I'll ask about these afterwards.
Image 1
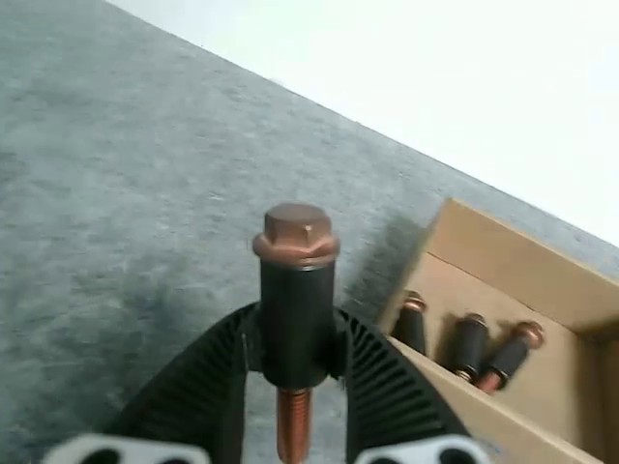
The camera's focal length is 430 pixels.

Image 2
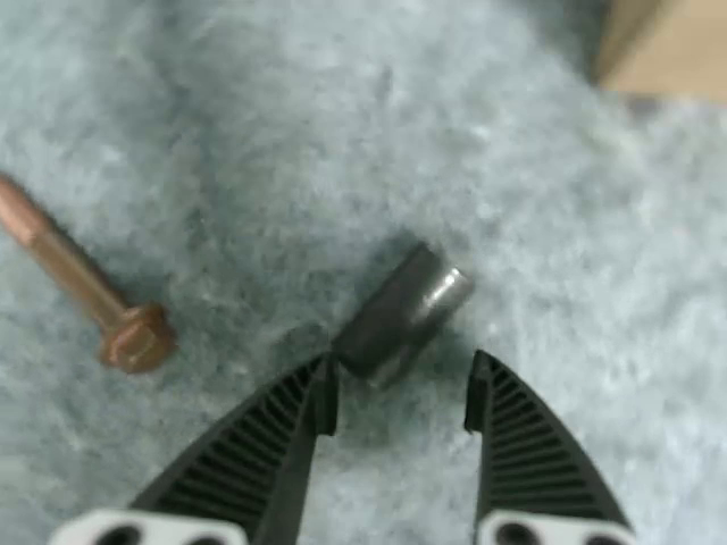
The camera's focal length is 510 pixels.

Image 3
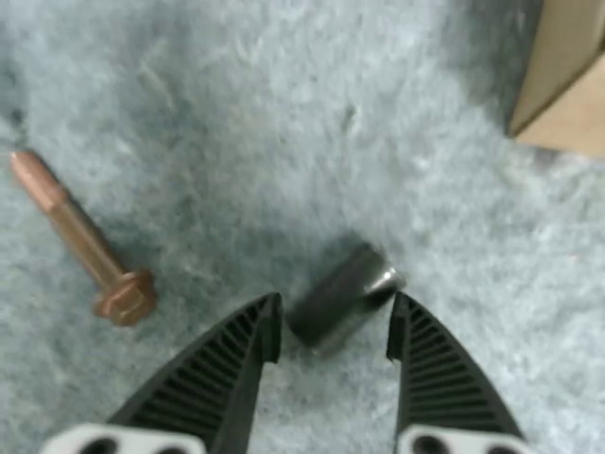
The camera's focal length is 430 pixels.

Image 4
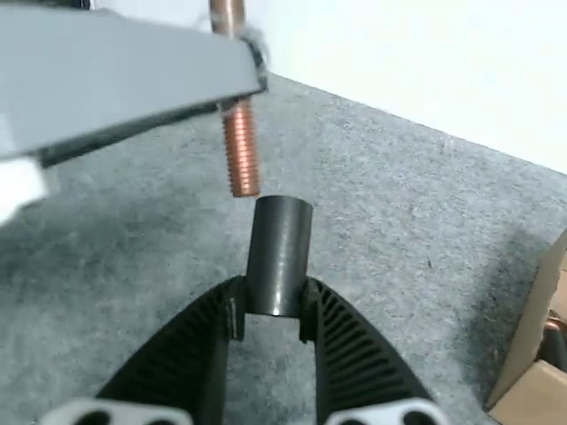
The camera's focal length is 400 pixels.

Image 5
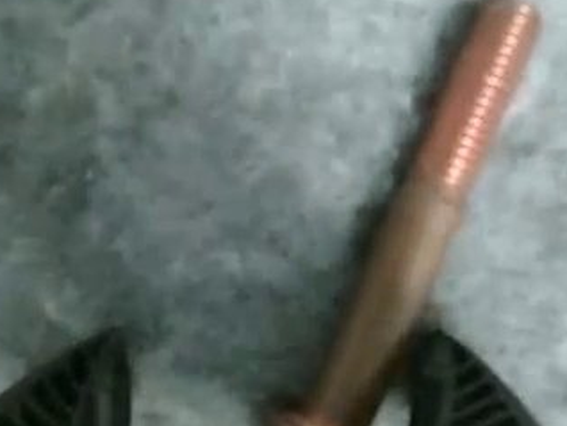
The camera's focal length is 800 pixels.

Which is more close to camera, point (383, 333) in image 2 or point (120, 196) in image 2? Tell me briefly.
Point (383, 333) in image 2, by the look of it.
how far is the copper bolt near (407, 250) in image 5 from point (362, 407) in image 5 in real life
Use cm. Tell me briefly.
roughly 2.2 cm
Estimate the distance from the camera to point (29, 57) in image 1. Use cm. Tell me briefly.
Depth: 35.7 cm.
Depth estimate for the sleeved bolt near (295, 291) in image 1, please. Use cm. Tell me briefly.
About 10.9 cm from the camera.
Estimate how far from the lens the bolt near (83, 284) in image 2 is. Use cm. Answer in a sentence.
It's 13.7 cm away.
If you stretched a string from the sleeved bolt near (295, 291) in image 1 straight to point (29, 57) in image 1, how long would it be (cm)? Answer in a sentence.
The distance is about 37.6 cm.
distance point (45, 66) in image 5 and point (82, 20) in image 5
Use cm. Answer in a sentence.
The distance is about 0.8 cm.
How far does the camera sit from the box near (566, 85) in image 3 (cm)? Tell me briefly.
Maybe 9.4 cm.
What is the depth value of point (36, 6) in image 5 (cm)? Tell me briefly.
Approximately 10.9 cm.
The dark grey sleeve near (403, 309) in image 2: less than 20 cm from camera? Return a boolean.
true
